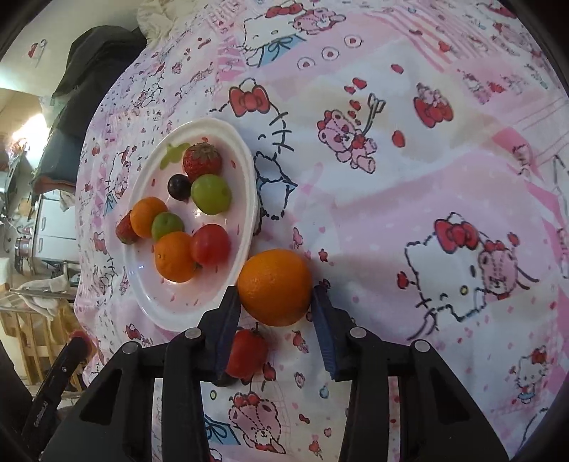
Input: Work out whether the orange at (x=274, y=286) or the plate at (x=245, y=170) is the more distant one.
Output: plate
Input: How far is the spot at (x=304, y=73) from where the picture was taken? I need it in m. Just the number.
Output: 0.13
Input: What distance is the small red tomato at (x=247, y=352) from the camera at? I need it in m. Just the number.
Output: 0.13
Input: What's the 3D distance the plate at (x=245, y=170) to the small red tomato at (x=247, y=352)? I need it in m. Just the number.
Output: 0.12
